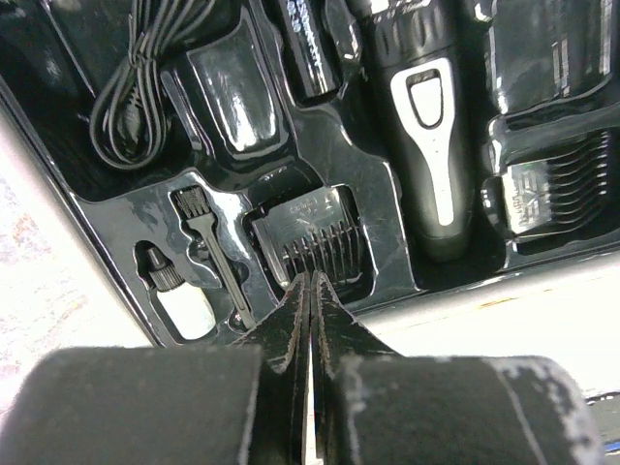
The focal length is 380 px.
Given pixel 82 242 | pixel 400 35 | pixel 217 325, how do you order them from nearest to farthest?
1. pixel 400 35
2. pixel 82 242
3. pixel 217 325

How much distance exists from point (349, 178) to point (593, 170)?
0.113 meters

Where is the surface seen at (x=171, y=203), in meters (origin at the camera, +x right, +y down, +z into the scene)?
(-0.064, -0.013, 0.169)

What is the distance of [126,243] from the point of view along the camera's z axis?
0.175m

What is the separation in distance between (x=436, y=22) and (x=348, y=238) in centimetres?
9.8

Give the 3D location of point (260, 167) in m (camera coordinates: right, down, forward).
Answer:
(-0.027, -0.032, 0.183)

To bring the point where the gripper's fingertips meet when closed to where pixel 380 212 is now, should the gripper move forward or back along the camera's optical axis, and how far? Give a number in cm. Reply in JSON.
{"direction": "forward", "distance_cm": 2.5}

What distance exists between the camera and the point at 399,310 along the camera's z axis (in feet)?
0.641

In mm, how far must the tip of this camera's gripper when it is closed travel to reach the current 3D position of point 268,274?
44

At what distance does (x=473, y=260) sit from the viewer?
7.65 inches

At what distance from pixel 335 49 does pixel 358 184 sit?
0.182 feet

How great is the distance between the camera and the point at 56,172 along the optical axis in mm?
160

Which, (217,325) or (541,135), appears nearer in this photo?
(541,135)

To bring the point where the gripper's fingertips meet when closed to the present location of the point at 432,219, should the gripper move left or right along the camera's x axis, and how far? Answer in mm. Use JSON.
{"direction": "right", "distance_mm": 58}

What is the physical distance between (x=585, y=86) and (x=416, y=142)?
76mm

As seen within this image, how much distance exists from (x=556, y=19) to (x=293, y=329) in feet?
0.510

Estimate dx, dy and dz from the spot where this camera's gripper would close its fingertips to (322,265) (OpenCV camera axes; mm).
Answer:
(5, -3, 41)

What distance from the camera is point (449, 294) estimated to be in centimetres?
19.2

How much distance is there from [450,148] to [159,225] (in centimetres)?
13.4

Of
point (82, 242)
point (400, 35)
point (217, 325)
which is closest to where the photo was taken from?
point (400, 35)

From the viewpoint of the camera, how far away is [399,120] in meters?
0.158

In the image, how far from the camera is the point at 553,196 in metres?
0.176

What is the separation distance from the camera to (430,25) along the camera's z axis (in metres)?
0.143

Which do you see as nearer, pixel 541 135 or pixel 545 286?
pixel 541 135

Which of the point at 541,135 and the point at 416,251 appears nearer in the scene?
the point at 541,135

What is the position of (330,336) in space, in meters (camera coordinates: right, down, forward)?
(0.003, 0.023, 0.086)

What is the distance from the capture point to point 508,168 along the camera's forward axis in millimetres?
168
